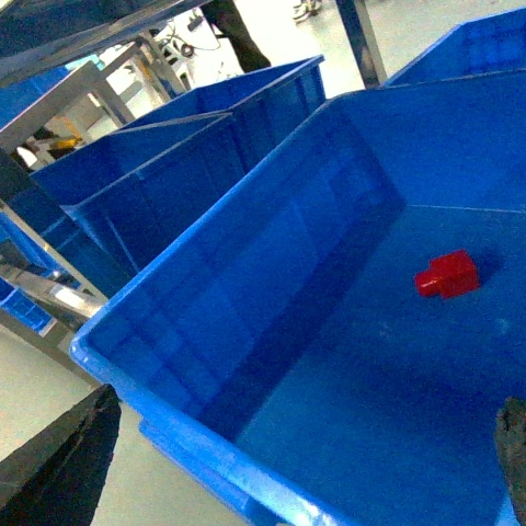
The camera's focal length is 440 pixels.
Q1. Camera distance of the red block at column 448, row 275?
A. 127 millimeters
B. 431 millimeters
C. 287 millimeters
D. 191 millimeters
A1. B.

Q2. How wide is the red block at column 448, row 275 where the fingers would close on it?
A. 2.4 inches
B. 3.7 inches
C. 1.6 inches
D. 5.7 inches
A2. A.

